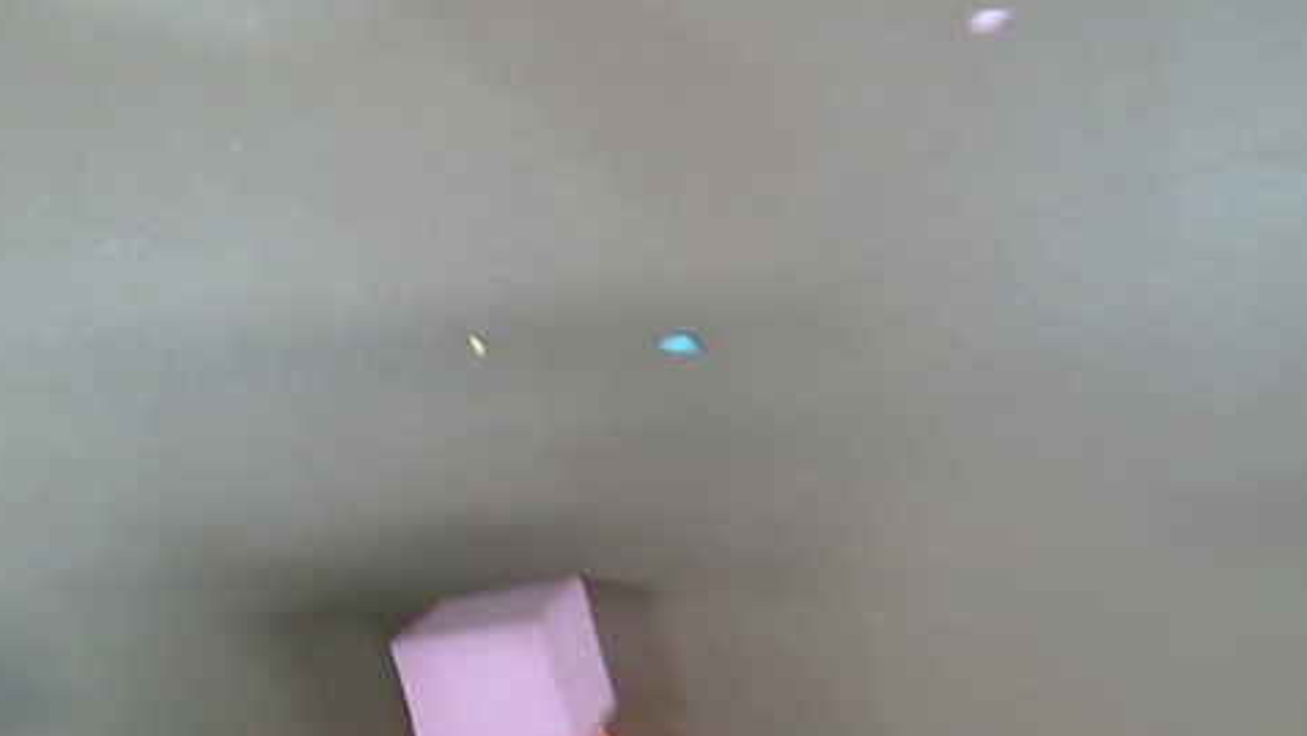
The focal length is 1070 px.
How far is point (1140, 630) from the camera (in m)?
0.430
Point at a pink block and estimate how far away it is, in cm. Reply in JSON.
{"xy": [501, 668], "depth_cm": 40.3}
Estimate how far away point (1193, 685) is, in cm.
43.0
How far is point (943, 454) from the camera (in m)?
0.432
